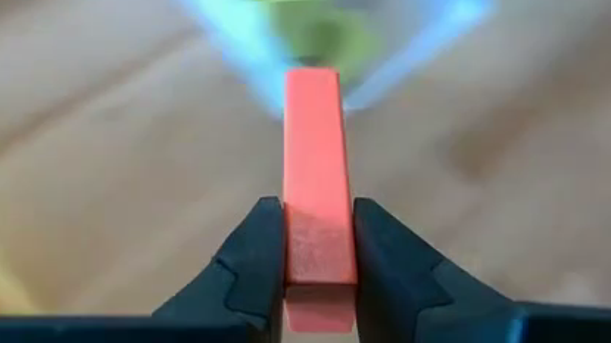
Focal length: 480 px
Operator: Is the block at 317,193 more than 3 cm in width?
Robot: Nope
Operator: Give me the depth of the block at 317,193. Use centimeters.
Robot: 10 cm
